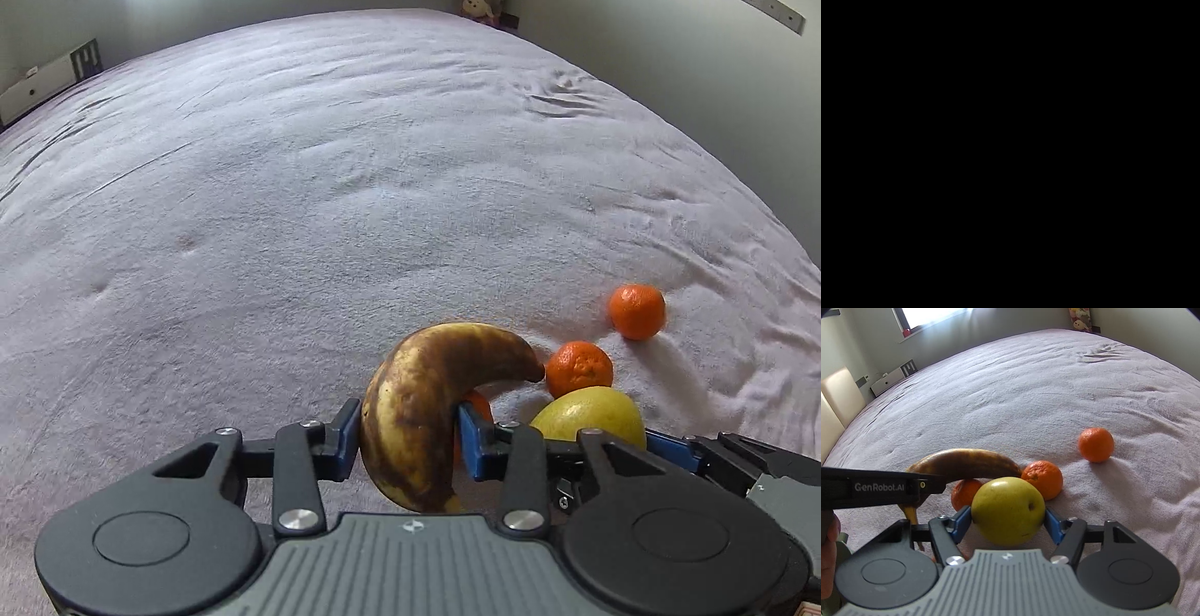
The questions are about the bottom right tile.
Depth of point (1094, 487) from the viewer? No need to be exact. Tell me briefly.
Point (1094, 487) sits 0.19 meters from the camera.
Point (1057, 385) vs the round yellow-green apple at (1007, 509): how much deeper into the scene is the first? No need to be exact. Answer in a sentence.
The depth gap between the round yellow-green apple at (1007, 509) and the farther point (1057, 385) is 0.25 meters.
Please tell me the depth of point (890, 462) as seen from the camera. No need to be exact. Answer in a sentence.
By my estimate, point (890, 462) is 0.36 meters from the camera.
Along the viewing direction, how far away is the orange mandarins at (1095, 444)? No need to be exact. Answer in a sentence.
From the lens, the orange mandarins at (1095, 444) are about 0.19 meters away.
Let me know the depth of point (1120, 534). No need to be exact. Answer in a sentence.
The distance from the camera to point (1120, 534) comes out to 0.07 meters.
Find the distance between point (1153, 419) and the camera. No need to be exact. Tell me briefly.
The image puts point (1153, 419) at a depth of 0.22 meters.
